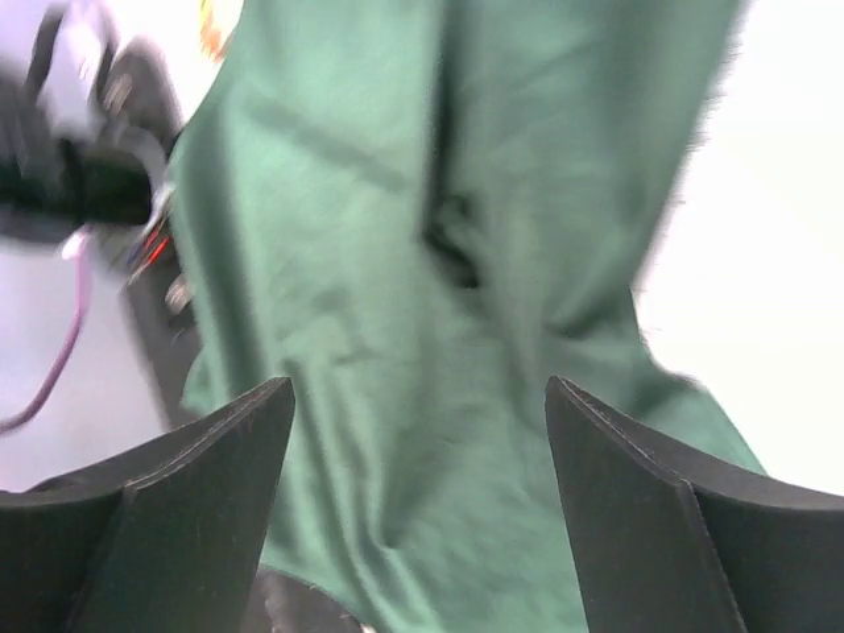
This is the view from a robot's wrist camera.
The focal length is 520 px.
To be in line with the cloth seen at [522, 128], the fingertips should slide 46 mm right.
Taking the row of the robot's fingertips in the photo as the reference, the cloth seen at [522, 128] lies above it.
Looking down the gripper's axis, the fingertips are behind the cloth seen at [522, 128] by 137 mm.
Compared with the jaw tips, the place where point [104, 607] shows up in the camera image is lower.
